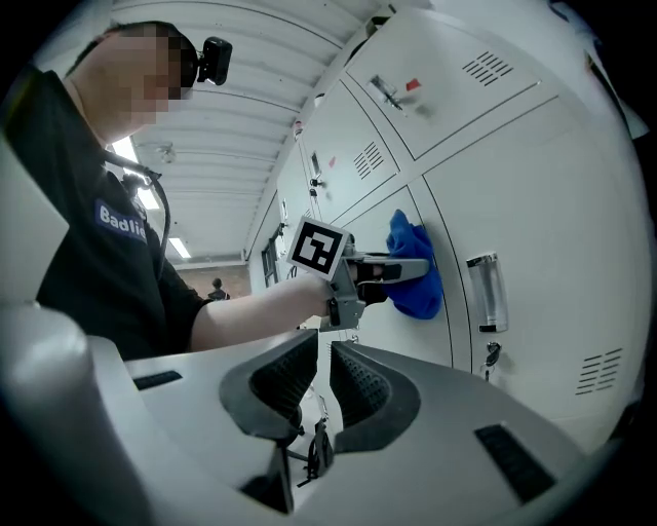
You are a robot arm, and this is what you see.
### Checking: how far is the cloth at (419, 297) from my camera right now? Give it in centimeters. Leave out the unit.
20

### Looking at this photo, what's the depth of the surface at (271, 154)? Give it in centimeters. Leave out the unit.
168

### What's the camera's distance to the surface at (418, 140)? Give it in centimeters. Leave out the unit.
20

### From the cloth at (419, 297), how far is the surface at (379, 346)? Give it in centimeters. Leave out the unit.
17

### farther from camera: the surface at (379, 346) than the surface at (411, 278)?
Yep

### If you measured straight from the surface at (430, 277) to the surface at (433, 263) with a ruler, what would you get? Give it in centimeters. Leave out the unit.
3

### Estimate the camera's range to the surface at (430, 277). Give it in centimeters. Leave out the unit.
20

